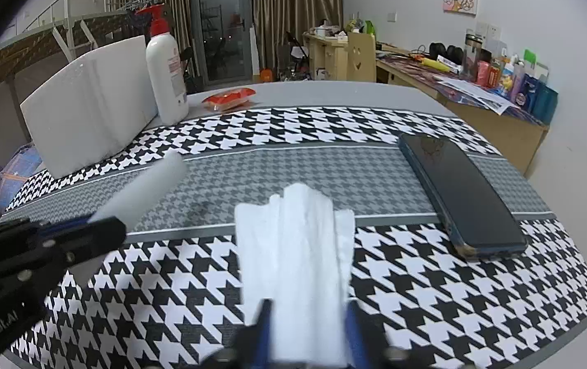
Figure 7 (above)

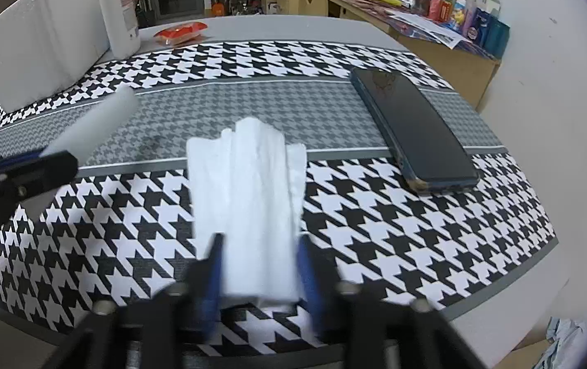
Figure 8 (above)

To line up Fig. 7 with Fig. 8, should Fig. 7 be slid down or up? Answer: up
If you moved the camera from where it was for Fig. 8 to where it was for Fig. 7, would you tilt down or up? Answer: up
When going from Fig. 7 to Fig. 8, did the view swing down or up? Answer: down
